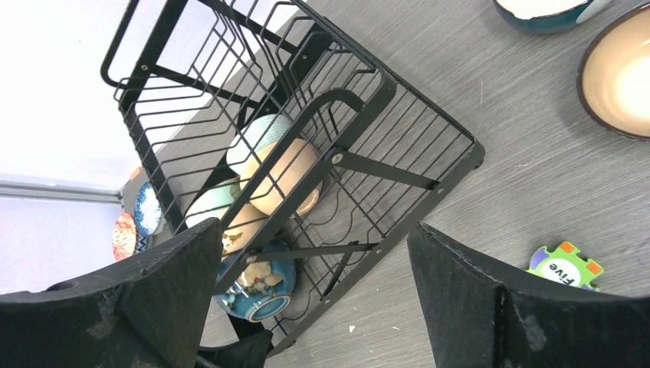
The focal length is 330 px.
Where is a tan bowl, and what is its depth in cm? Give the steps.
Location: (615, 67)
Opposite edges: (613, 22), (613, 130)
Apparent size = 130 − 22 = 108 px
True size ≈ 8.8 cm
Depth = focal length × true size ÷ apparent size = 330 × 8.8 ÷ 108 = 26.9 cm
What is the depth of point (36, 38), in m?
0.503
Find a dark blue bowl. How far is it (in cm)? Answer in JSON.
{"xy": [558, 22], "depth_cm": 30.1}
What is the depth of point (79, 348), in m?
0.062
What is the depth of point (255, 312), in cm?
42.0
